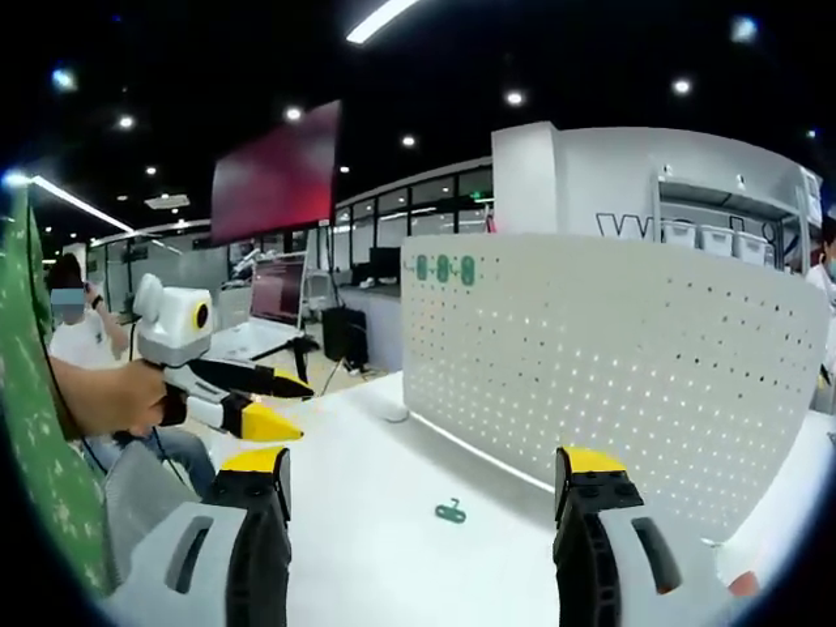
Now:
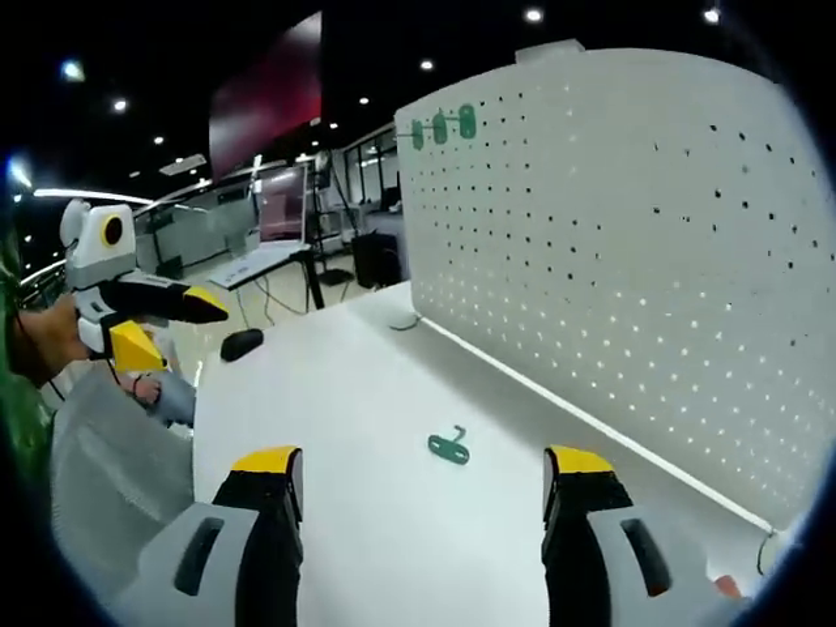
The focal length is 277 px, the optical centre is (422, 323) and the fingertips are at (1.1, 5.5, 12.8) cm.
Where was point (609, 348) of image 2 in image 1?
[578, 433]
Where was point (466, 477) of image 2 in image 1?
[463, 533]
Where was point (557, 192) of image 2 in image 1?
[540, 328]
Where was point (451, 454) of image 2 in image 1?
[451, 516]
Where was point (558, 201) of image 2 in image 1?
[539, 335]
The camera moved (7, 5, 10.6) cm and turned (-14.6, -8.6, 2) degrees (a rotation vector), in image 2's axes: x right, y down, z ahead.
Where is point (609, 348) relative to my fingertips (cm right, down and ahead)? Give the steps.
In image 1: (578, 433)
Lens distortion: too large to triangulate
Depth ~ 21.4 cm
Right of the camera ~ 17.4 cm
Down from the camera ~ 2.3 cm
From the fingertips = (right, down, depth) - fingertips = (17.4, 2.3, 21.4) - (1.1, 5.5, 12.8) = (16.3, -3.2, 8.6) cm
Is that point where the fingertips would close? no
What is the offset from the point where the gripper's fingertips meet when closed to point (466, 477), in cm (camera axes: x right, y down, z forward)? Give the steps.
In image 1: (463, 533)
Lens distortion: too large to triangulate
Depth ~ 22.3 cm
Right of the camera ~ 4.1 cm
Down from the camera ~ 14.1 cm
From the fingertips = (right, down, depth) - fingertips = (4.1, 14.1, 22.3) - (1.1, 5.5, 12.8) = (3.0, 8.6, 9.5) cm
Is that point where the fingertips would close? no
